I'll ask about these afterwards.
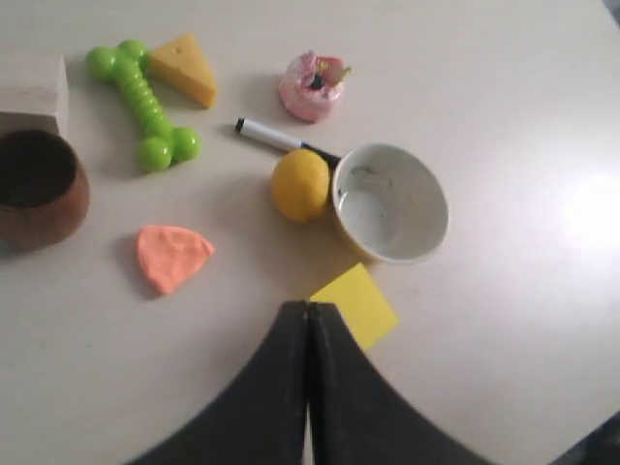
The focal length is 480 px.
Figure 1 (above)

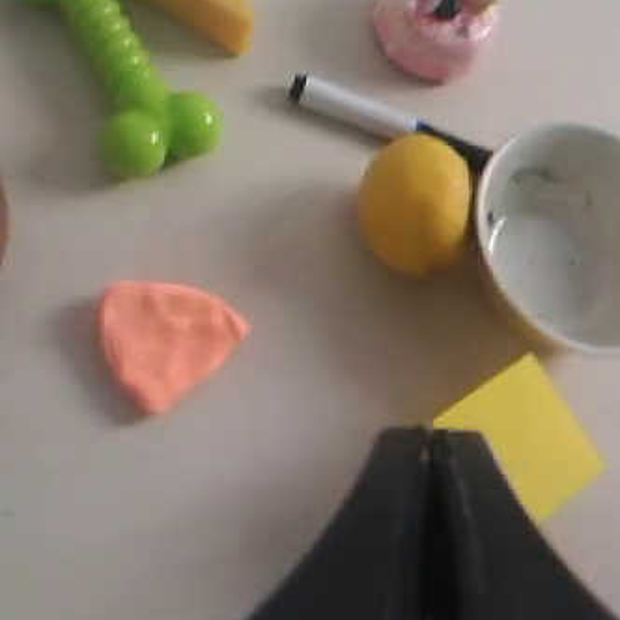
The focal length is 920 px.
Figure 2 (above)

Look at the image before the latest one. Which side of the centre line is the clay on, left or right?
left
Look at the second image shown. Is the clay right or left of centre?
left
